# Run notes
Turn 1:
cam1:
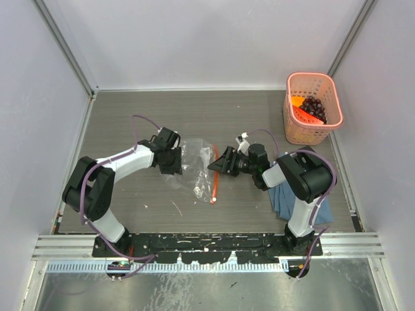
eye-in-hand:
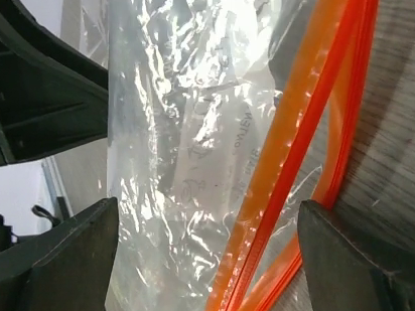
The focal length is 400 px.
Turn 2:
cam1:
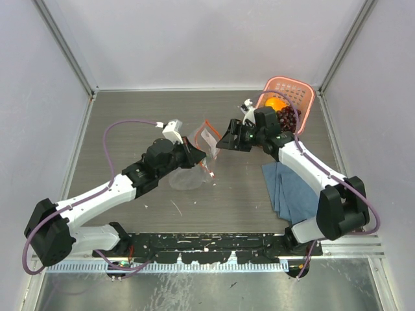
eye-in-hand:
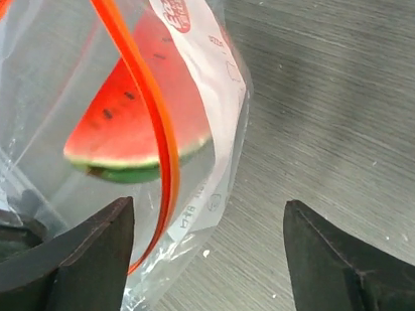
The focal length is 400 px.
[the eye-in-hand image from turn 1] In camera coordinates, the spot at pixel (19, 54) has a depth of nineteen centimetres.
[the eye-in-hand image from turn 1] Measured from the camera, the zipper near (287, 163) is twelve centimetres away.
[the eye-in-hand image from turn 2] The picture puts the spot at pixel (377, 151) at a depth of twenty-six centimetres.
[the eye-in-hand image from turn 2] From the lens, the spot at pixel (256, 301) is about thirty-four centimetres away.
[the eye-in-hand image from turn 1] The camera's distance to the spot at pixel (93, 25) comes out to forty-five centimetres.
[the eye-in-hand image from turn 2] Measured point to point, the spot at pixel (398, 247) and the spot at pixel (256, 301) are fourteen centimetres apart.
